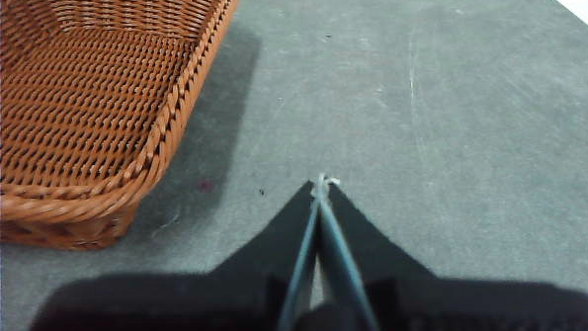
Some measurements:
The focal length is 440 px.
### How far sideways must you move the gripper to be aligned with the reddish-brown wicker basket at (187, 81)?
8.1 centimetres left

### How far ahead, along the approach direction, is the reddish-brown wicker basket from the gripper fingers?
13.8 centimetres

